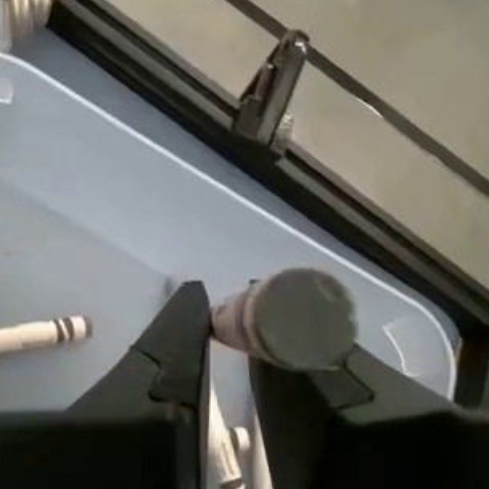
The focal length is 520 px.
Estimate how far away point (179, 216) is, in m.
0.183
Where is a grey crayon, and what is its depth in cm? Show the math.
Pixel: (283, 314)
Opposite edges: (284, 269), (284, 369)
Size in the image = 369 - 269 = 100 px
True size: about 1.2 cm
Depth = focal length * true size / size in the image = 520 * 1.2 / 100 = 6.2 cm
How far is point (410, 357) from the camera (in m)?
0.179
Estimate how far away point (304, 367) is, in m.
0.065
